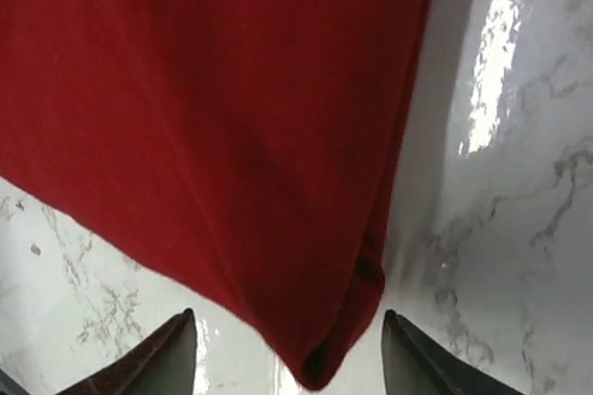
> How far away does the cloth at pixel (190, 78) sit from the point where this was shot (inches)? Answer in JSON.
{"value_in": 5.4}
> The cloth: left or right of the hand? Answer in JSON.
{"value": "left"}
